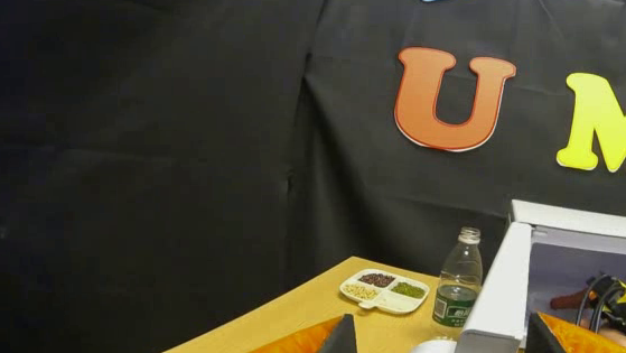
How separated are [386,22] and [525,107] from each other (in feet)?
1.495

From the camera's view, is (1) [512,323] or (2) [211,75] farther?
(2) [211,75]

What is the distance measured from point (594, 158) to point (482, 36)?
47.1 centimetres

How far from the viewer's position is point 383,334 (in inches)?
18.89

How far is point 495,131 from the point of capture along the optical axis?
77.2 centimetres

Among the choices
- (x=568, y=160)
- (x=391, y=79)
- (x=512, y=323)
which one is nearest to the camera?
(x=512, y=323)

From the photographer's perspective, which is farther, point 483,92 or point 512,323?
point 483,92

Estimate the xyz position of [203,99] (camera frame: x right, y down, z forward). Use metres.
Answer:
(-0.255, -0.183, 0.761)

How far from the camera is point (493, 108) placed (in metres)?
0.775

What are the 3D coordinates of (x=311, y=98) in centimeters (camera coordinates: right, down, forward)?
(-1.0, -22.8, 92.4)

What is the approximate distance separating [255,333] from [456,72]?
31.00 inches

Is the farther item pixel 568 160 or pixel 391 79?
pixel 391 79

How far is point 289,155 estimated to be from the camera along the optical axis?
3.066 feet

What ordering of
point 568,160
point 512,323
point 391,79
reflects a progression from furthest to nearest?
point 391,79
point 568,160
point 512,323

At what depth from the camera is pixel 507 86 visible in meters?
0.765

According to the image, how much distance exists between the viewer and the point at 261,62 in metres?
0.828

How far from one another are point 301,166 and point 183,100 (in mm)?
371

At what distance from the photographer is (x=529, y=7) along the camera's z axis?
0.741 meters

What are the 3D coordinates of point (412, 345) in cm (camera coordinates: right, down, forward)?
(12.0, 27.7, 44.9)

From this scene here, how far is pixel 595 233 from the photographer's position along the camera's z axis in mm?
341

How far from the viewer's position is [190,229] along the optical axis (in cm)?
79.0

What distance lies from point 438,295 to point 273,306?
0.257 meters

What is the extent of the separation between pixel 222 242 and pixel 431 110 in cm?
62.9
